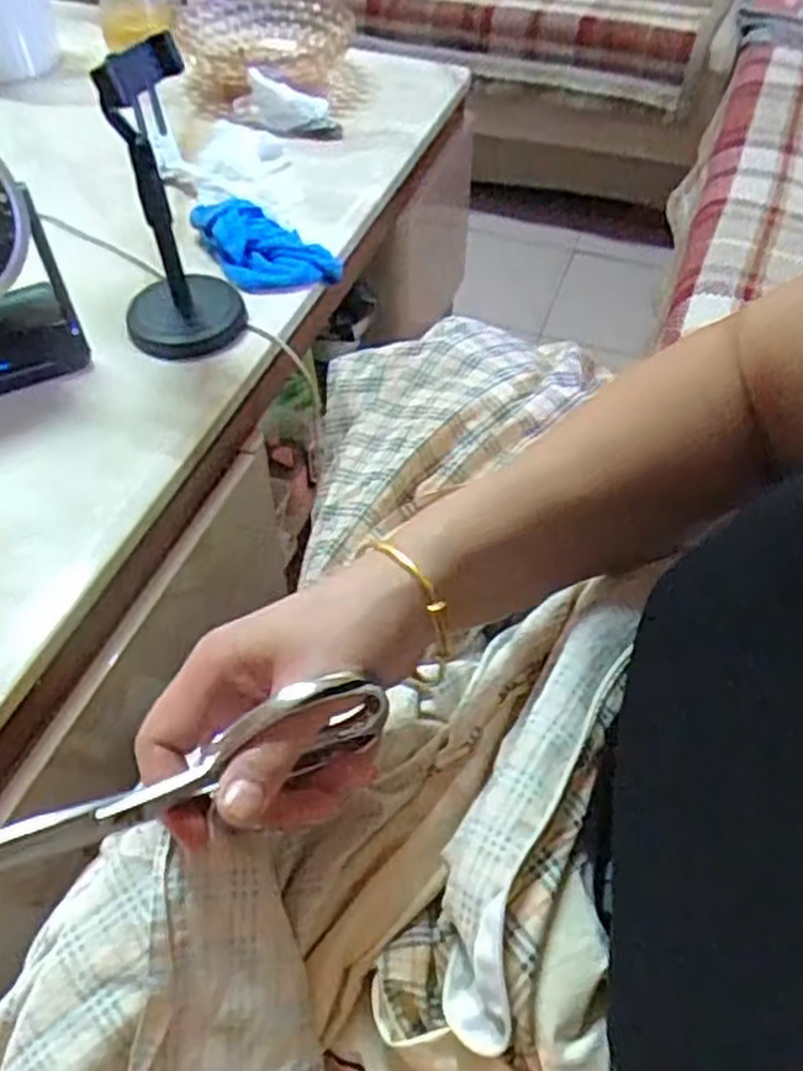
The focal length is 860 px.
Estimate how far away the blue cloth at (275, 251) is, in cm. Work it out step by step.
Endpoints: (197, 204), (328, 285)
True span ~ 15.7 cm
Span in the image = sqrt((328 - 197)**2 + (285 - 204)**2) = 154 px
Depth = focal length * true span / span in the image = 860 * 15.7 / 154 = 87.7 cm
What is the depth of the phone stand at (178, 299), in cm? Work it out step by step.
Endpoints: (118, 52), (197, 359)
True span ~ 26.3 cm
Span in the image = sqrt((197 - 118)**2 + (359 - 52)**2) = 317 px
Depth = focal length * true span / span in the image = 860 * 26.3 / 317 = 71.4 cm
